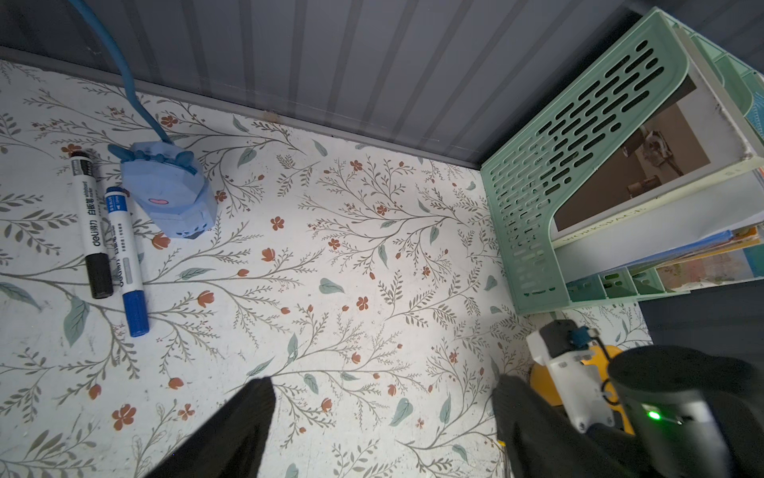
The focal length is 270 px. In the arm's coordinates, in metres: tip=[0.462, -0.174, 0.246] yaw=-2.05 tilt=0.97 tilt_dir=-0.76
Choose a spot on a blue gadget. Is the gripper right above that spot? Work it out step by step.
Blue gadget: at (169, 194)
Going straight down, the gripper lands at: (303, 380)
Offset right in the image ≈ -0.134 m
Offset up in the image ≈ 0.133 m
Image right, in the arm's axes = (cos(yaw), sin(yaw)) = (cos(-2.05), sin(-2.05)) = (-0.461, -0.887)
Image up, in the arm's axes = (-sin(yaw), cos(yaw)) = (0.887, -0.461)
Move = offset right × image right + offset up × image up = -0.134 × (-0.461, -0.887) + 0.133 × (0.887, -0.461) = (0.180, 0.058) m
Target = tip + move = (0.462, -0.174) + (0.180, 0.058) = (0.642, -0.116) m
Distance to move = √(0.180² + 0.058²) = 0.189 m
Lined up (within 0.02 m)? 0.189 ≥ 0.02, so no
